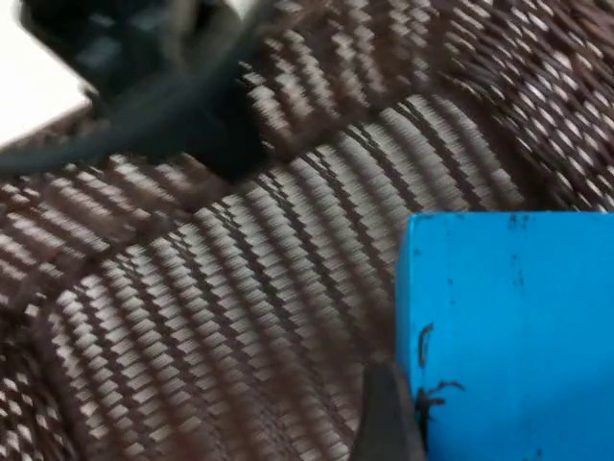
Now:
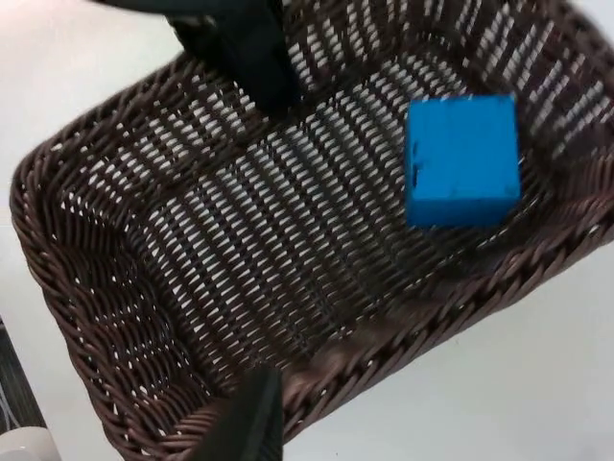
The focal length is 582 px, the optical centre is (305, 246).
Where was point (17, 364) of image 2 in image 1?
out of view
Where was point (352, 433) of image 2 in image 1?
out of view
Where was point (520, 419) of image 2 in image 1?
out of view
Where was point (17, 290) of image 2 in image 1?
out of view
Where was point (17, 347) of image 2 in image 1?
out of view
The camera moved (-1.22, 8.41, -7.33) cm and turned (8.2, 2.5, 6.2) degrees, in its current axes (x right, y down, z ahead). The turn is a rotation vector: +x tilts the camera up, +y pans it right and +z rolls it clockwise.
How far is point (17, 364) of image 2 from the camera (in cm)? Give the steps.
Same point in image 1: out of view, so can't triangulate
Depth by eye ≈ 43.6 cm
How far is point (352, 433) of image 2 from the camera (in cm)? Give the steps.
Same point in image 1: out of view, so can't triangulate
Depth by eye ≈ 40.8 cm
